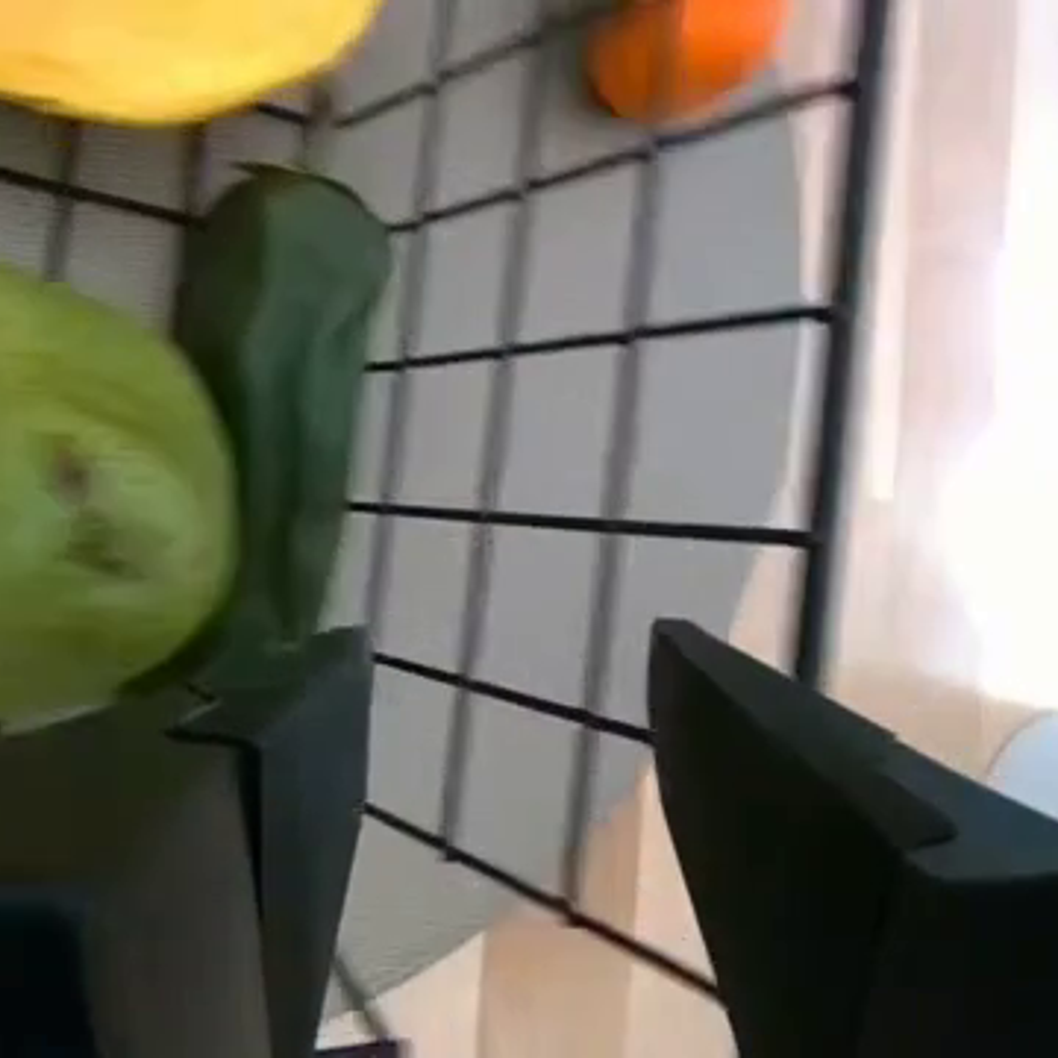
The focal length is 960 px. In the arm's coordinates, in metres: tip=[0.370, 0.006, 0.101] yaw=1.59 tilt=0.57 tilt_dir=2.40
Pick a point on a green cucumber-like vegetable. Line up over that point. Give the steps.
Green cucumber-like vegetable: at (286, 336)
Spot straight below the gripper: (237, 635)
Gap right in the picture ≈ -0.004 m
Gap up in the picture ≈ 0.056 m
Picture right, in the arm's axes = (cos(yaw), sin(yaw)) = (cos(1.59), sin(1.59)) = (-0.019, 1.000)
Picture up, in the arm's axes = (-sin(yaw), cos(yaw)) = (-1.000, -0.019)
Move = gap right × picture right + gap up × picture up = -0.004 × (-0.019, 1.000) + 0.056 × (-1.000, -0.019) = (-0.056, -0.005) m
Goal = tip + move = (0.370, 0.006) + (-0.056, -0.005) = (0.314, 0.001) m
Length of the move = √((-0.056)² + (-0.005)²) = 0.056 m
Already lined up (within 0.02 m)? 0.056 ≥ 0.02, so no
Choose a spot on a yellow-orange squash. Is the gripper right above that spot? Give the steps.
Yellow-orange squash: at (116, 60)
Spot straight below the gripper: (237, 635)
Gap right in the picture ≈ -0.035 m
Gap up in the picture ≈ 0.098 m
Picture right, in the arm's axes = (cos(yaw), sin(yaw)) = (cos(1.59), sin(1.59)) = (-0.019, 1.000)
Picture up, in the arm's axes = (-sin(yaw), cos(yaw)) = (-1.000, -0.019)
Move = gap right × picture right + gap up × picture up = -0.035 × (-0.019, 1.000) + 0.098 × (-1.000, -0.019) = (-0.097, -0.037) m
Goal = tip + move = (0.370, 0.006) + (-0.097, -0.037) = (0.273, -0.031) m
Length of the move = √((-0.097)² + (-0.037)²) = 0.104 m
Lined up (within 0.02 m)? 0.104 ≥ 0.02, so no
